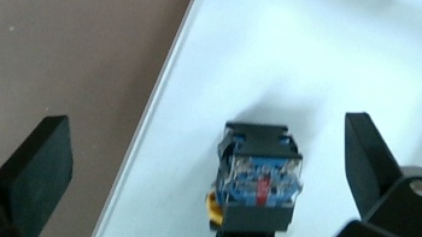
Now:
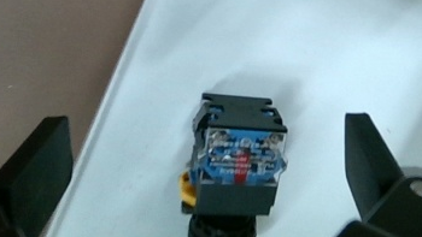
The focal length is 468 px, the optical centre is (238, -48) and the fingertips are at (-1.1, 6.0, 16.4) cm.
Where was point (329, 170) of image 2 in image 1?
[339, 191]
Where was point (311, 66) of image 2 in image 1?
[323, 96]
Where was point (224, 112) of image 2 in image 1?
[247, 141]
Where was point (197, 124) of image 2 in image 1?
[222, 151]
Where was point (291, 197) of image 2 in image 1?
[306, 216]
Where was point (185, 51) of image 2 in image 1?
[210, 85]
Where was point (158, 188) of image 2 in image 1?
[187, 205]
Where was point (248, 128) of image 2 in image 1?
[268, 155]
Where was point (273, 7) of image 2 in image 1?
[288, 45]
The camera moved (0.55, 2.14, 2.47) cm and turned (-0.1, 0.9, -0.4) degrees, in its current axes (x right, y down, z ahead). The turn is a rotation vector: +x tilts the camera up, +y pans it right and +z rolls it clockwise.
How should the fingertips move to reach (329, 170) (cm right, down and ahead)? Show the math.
Match in image 1: (339, 191)
Lens distortion: small, but the point shifts too little to triangulate reliably
Depth ~ 22.7 cm
Right of the camera ~ 4.5 cm
Down from the camera ~ 10.7 cm
Offset = (right, down, depth) - fingertips = (4.5, 10.7, 22.7) - (-1.1, 6.0, 16.4) = (5.6, 4.7, 6.3) cm
Is that point where the fingertips would close? no
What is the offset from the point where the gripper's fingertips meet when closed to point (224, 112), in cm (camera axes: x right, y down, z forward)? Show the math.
Match in image 1: (247, 141)
Lens distortion: small
Without the rotation = (247, 141) rotated by (0.1, -0.9, 0.4) degrees = (238, 140)
Disparity in y = 140 - 112 = 28 px
Pixels from centre = 140 - (-48) = 188 px
Depth = (focal length * move down - pixels from centre * move ahead) / disparity = (468 * 2.14 - 188 * 2.47) / 28 = (1001.52 - 464.36) / 28 = 537.16 / 28 = 19.2 cm
Right of the camera = (x - centre x) * depth / focal length = (224 - 238) * 19.2 / 468 = -0.6 cm
Down from the camera = (y - centre y) * depth / focal length = (112 - (-48)) * 19.2 / 468 = 6.6 cm
Offset = (right, down, depth) - fingertips = (-0.6, 6.6, 19.2) - (-1.1, 6.0, 16.4) = (0.5, 0.6, 2.8) cm
Is that point where the fingertips would close? no
